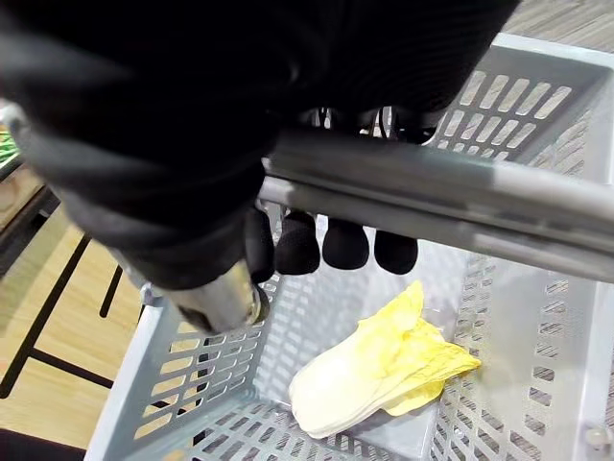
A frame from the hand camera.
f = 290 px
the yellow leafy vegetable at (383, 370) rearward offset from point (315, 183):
194mm
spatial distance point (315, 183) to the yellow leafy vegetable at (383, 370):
252mm
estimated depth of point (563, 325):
172mm
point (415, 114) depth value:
81mm
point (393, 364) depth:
283mm
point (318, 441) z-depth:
278mm
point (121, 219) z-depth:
58mm
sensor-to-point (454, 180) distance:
75mm
